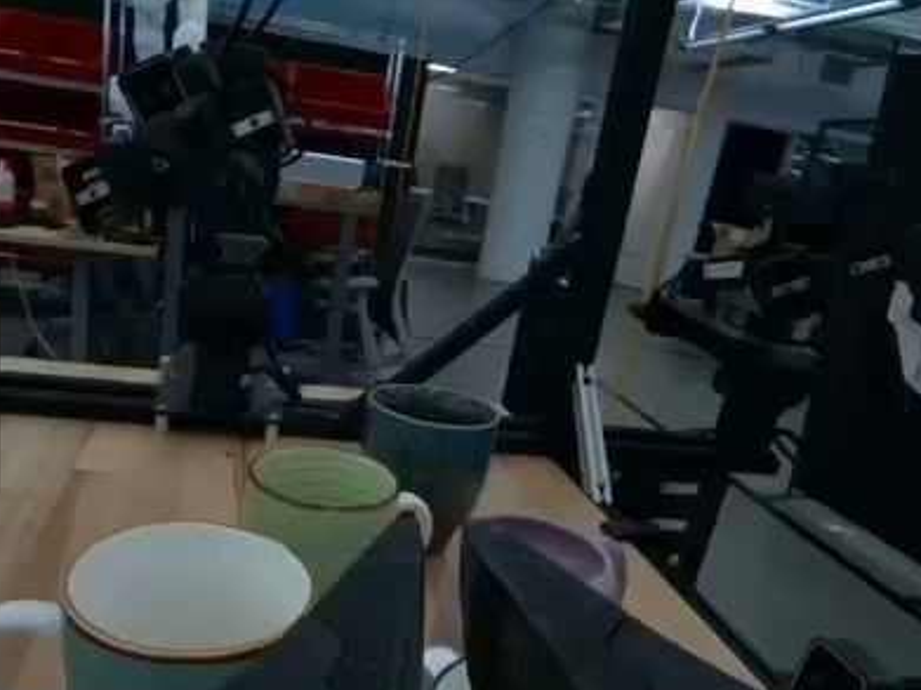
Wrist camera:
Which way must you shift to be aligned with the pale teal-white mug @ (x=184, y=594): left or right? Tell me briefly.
The answer is left.
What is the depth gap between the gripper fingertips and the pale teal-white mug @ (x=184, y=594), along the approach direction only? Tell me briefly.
0.146 m along the approach axis.
